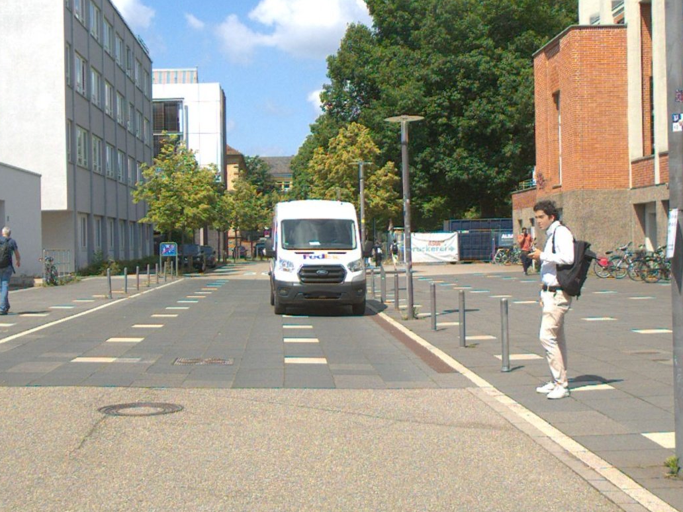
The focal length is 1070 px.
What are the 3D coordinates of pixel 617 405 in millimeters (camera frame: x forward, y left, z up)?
(9830, -2472, -1284)

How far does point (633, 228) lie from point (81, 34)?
30.2 metres

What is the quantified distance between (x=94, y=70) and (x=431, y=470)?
55.6 m

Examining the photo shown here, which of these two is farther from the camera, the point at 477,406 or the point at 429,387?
the point at 429,387

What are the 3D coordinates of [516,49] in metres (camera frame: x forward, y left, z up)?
(71.50, -11.53, 13.02)

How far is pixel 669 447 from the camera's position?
309 inches

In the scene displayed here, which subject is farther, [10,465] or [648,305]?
[648,305]

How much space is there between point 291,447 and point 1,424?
261 cm

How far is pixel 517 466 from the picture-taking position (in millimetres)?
7403

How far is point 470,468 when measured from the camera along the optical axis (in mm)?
7201

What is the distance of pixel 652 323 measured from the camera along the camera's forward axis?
18.1 metres

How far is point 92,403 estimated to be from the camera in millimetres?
9938

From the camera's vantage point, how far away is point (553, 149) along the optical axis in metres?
44.7

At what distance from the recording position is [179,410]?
9.57m

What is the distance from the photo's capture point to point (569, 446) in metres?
8.04

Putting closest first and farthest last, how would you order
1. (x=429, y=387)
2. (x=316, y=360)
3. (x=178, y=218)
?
1. (x=429, y=387)
2. (x=316, y=360)
3. (x=178, y=218)

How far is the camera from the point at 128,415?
31.0 ft

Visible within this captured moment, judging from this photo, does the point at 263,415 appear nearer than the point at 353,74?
Yes

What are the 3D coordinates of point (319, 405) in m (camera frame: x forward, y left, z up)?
(10.12, 0.21, -1.34)

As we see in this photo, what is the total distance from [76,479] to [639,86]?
3717 centimetres

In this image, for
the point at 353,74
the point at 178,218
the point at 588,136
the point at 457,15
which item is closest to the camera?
the point at 588,136

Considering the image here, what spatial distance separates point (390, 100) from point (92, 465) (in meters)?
63.6

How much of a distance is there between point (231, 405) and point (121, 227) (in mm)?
61334
